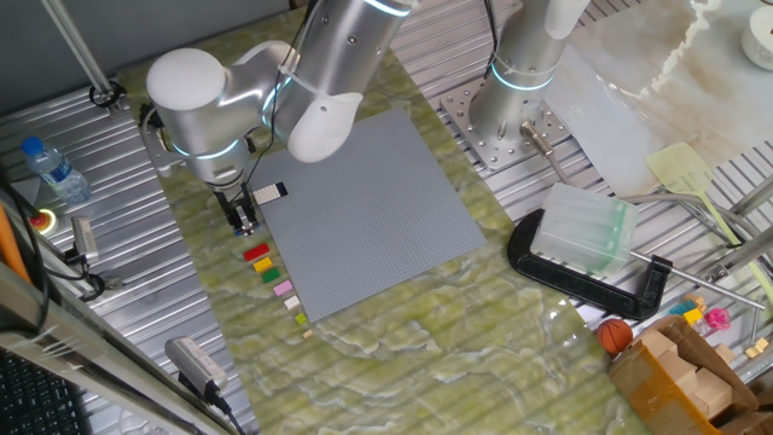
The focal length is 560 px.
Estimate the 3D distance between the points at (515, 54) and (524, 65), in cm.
2.8
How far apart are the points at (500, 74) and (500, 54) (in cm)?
4.1
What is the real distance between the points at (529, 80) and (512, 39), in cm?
9.4
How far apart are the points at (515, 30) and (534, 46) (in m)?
0.04
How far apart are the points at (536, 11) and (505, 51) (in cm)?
11.8
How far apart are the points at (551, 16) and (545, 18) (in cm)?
1.5
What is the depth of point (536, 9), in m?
0.92
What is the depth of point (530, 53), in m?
1.00
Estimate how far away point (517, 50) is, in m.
1.01
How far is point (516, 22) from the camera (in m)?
0.98
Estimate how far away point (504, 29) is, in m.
1.02
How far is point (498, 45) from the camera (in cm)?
105.4
